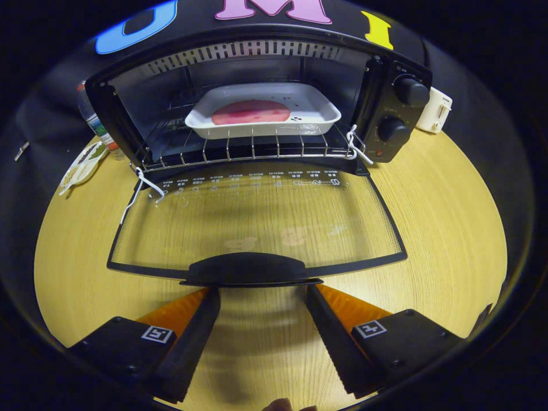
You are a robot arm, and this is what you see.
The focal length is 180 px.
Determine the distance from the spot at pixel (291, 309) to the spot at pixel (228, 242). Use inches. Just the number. 3.7
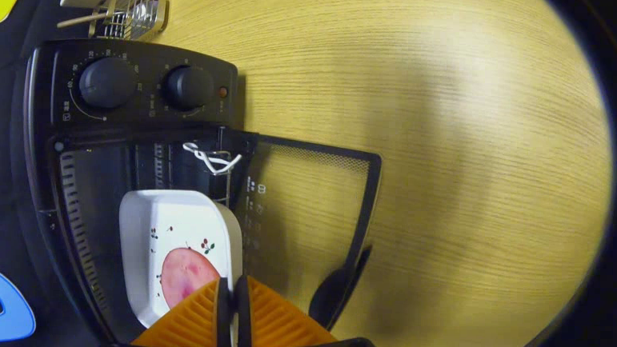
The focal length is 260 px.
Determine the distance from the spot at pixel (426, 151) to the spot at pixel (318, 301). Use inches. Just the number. 7.2
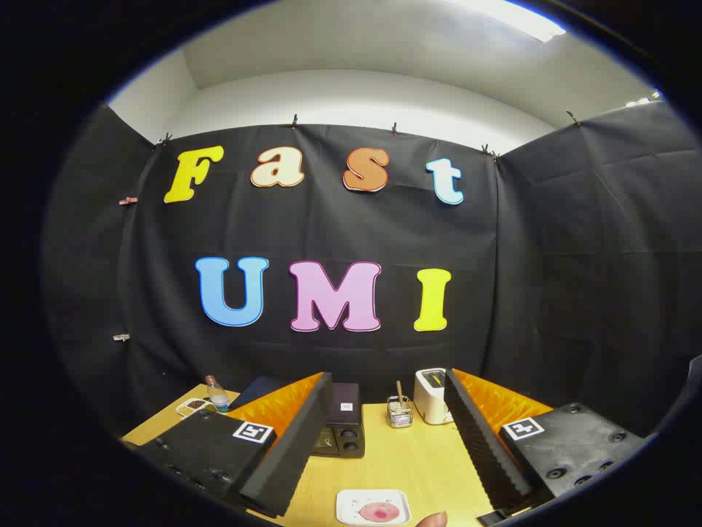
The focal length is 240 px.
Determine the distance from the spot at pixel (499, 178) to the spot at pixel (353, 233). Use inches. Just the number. 32.3
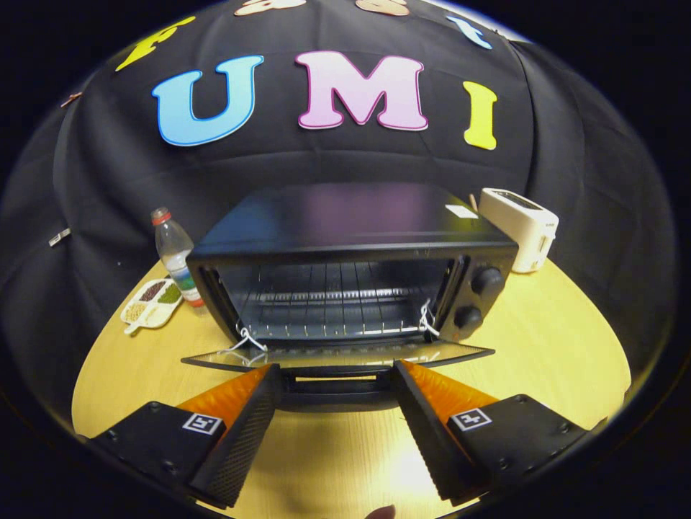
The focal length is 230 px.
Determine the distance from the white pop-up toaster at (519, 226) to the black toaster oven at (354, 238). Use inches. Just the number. 17.9
